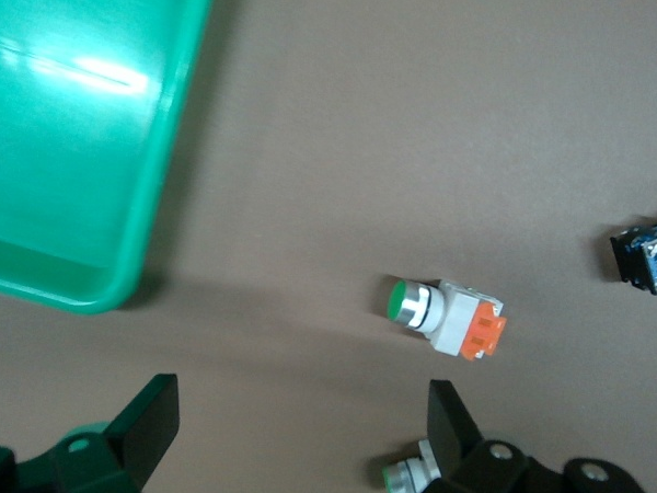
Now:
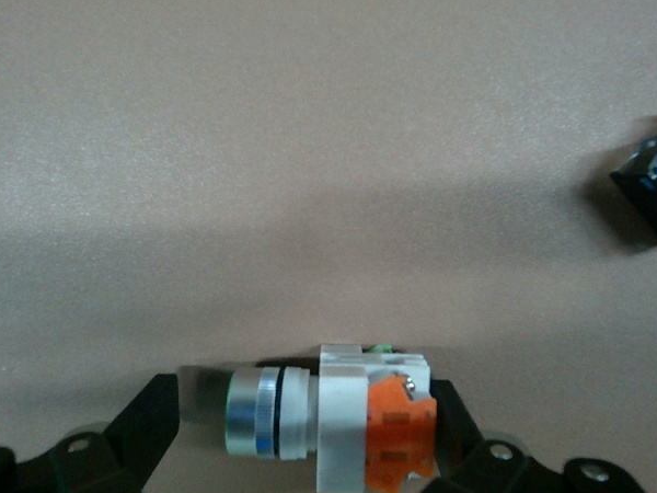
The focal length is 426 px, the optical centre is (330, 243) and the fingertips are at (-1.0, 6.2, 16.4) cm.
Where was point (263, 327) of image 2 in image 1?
[416, 261]
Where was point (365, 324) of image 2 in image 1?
[467, 275]
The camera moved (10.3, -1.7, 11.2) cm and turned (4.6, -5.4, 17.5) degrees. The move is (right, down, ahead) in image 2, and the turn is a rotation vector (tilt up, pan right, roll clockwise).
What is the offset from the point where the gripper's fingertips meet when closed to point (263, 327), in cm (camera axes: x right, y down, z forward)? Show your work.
Match in image 1: (416, 261)
Lens distortion: small
Corrected for the turn = (416, 261) rotated by (-4.6, 5.4, -17.5) degrees = (465, 262)
Disparity in x = 465 − 263 = 202 px
Pixels from centre = 465 − 330 = 135 px
Depth = (focal length × move right − pixels from centre × move ahead) ÷ disparity = (426 × 10.3 − 135 × 11.2) ÷ 202 = (4387.8 − 1512) ÷ 202 = 2875.8 ÷ 202 = 14.2 cm
Right of the camera = (x − centre x) × depth ÷ focal length = (263 − 330) × 14.2 ÷ 426 = -2.2 cm
Down from the camera = (y − centre y) × depth ÷ focal length = (327 − 243) × 14.2 ÷ 426 = 2.8 cm
From the fingertips = (right, down, depth) − fingertips = (-2.2, 2.8, 14.2) − (-1.0, 6.2, 16.4) = (-1.2, -3.4, -2.2) cm
Between the fingers? no
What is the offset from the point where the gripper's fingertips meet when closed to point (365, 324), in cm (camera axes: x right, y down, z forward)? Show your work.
Match in image 1: (467, 275)
Lens distortion: small
Corrected for the turn = (467, 275) rotated by (-4.6, 5.4, -17.5) degrees = (522, 260)
Disparity in x = 522 − 365 = 157 px
Pixels from centre = 522 − 330 = 192 px
Depth = (focal length × move right − pixels from centre × move ahead) ÷ disparity = (426 × 10.3 − 192 × 11.2) ÷ 157 = (4387.8 − 2150.4) ÷ 157 = 2237.4 ÷ 157 = 14.3 cm
Right of the camera = (x − centre x) × depth ÷ focal length = (365 − 330) × 14.3 ÷ 426 = 1.2 cm
Down from the camera = (y − centre y) × depth ÷ focal length = (324 − 243) × 14.3 ÷ 426 = 2.7 cm
From the fingertips = (right, down, depth) − fingertips = (1.2, 2.7, 14.3) − (-1.0, 6.2, 16.4) = (2.2, -3.5, -2.1) cm
Between the fingers? no
